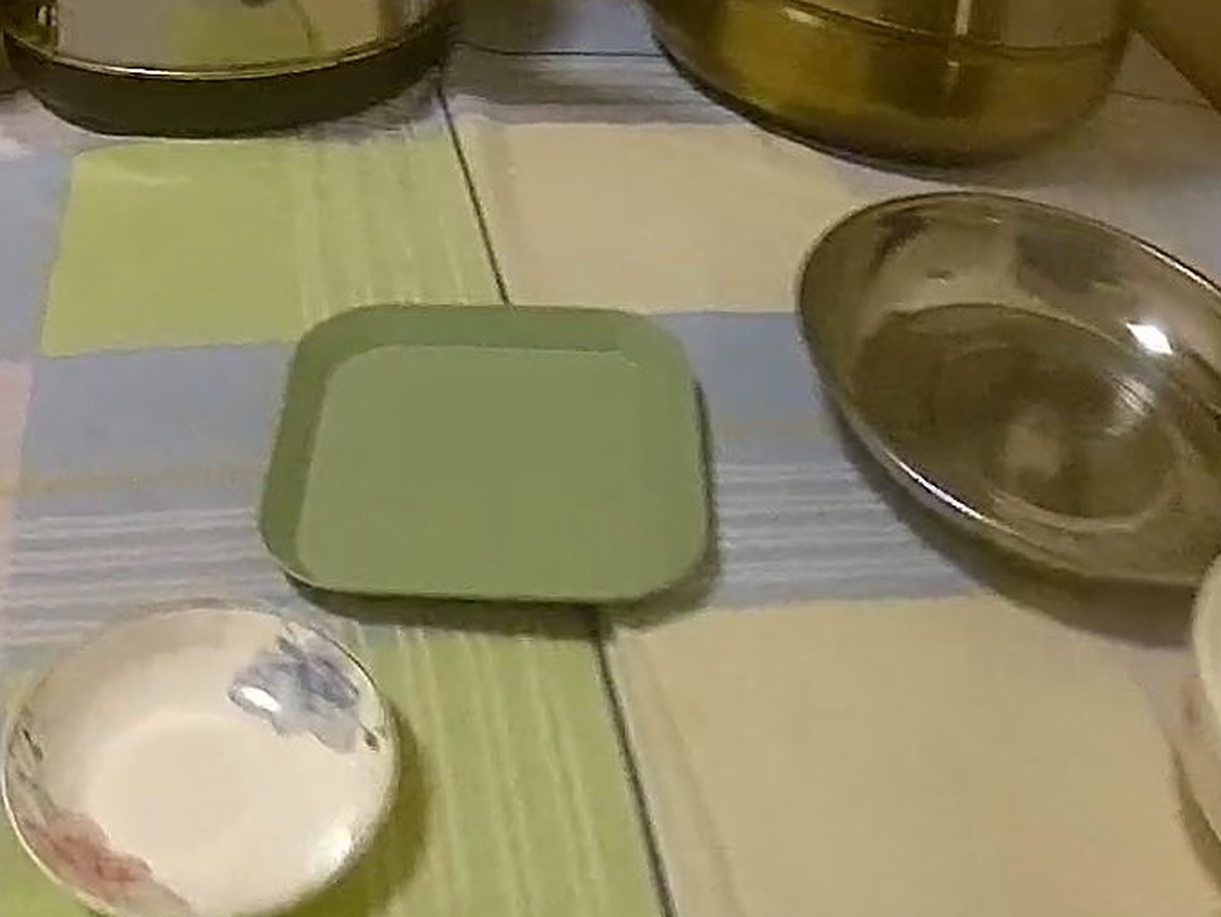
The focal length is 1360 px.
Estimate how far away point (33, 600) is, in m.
0.410
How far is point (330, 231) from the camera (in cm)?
53.4
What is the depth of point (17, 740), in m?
0.353
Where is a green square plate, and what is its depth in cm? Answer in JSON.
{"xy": [450, 448], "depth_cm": 44.8}
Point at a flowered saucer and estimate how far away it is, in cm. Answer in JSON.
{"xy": [198, 767], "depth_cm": 36.9}
